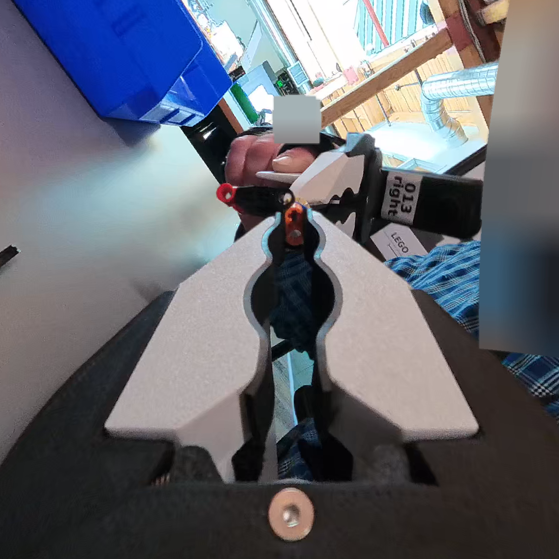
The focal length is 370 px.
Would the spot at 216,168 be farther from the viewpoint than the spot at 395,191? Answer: Yes
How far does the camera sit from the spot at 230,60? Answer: Estimated at 441.3 cm.
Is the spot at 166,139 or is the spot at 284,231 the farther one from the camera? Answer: the spot at 166,139
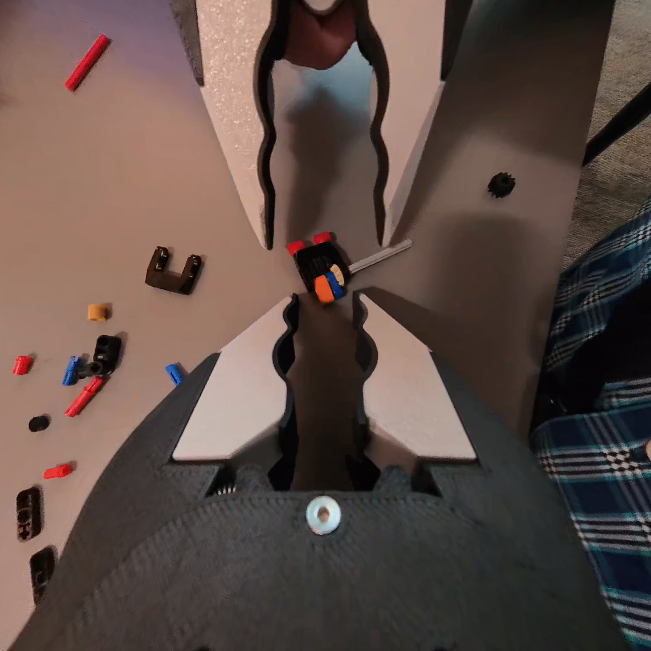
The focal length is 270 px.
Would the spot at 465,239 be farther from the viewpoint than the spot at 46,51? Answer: No
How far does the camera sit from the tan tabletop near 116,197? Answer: Estimated at 17.0 cm.
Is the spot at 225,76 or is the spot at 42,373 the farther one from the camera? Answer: the spot at 42,373
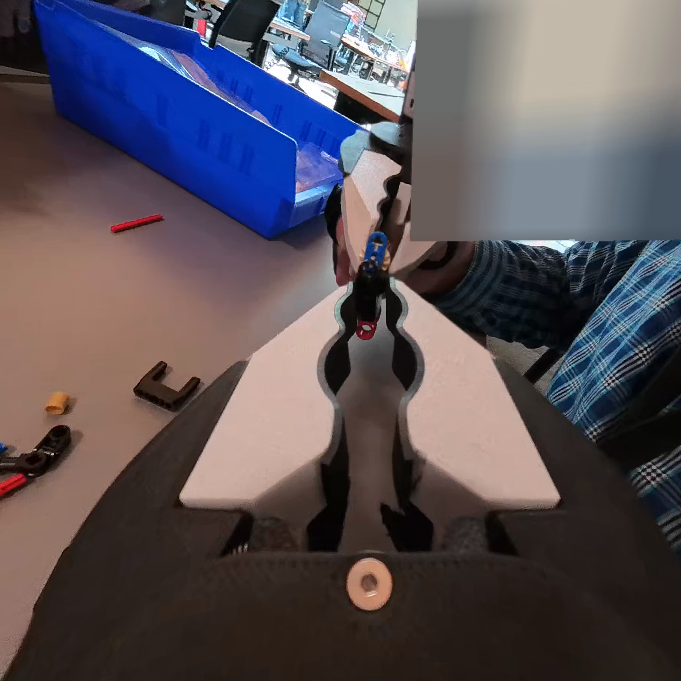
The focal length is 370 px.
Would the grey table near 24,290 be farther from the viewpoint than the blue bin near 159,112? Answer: No
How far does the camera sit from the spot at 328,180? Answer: Estimated at 45.4 cm.
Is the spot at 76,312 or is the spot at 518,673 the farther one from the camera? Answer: the spot at 76,312
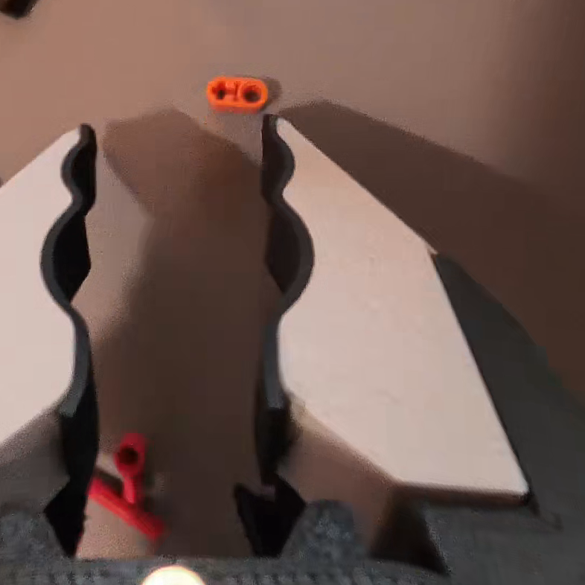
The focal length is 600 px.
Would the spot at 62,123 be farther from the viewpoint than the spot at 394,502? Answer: Yes
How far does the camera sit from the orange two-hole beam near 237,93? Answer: Estimated at 14.7 cm.
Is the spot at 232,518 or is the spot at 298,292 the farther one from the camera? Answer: the spot at 232,518
